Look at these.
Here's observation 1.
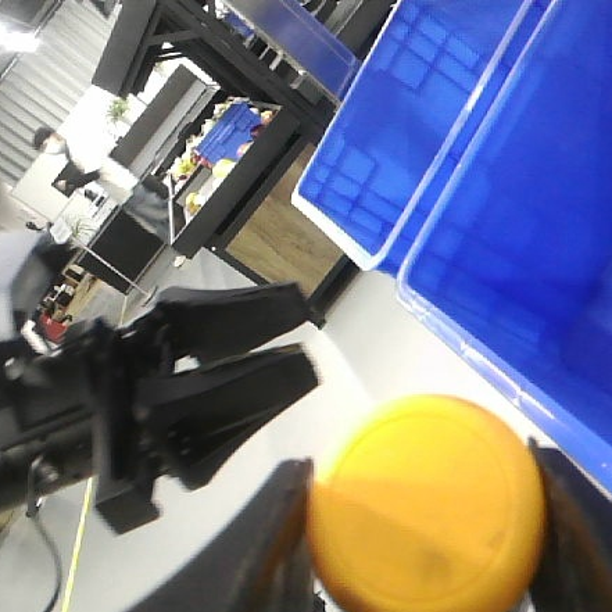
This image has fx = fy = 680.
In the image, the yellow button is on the right.
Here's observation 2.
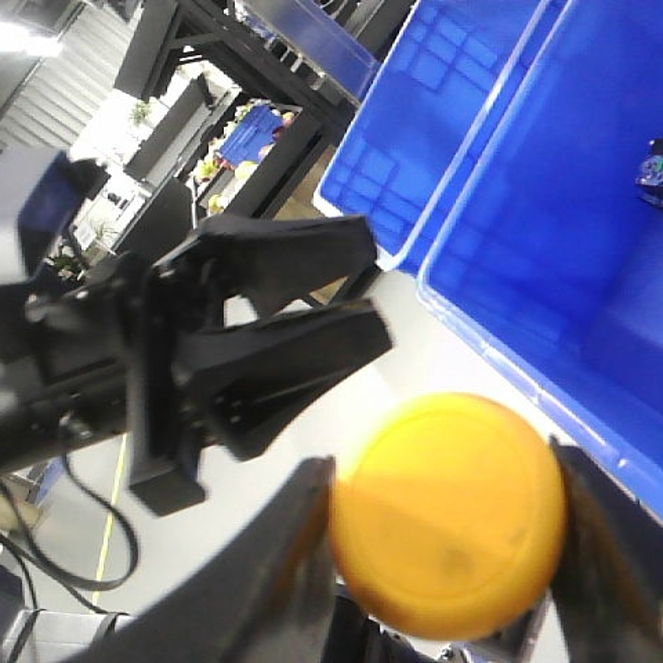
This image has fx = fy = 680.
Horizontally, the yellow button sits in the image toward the right.
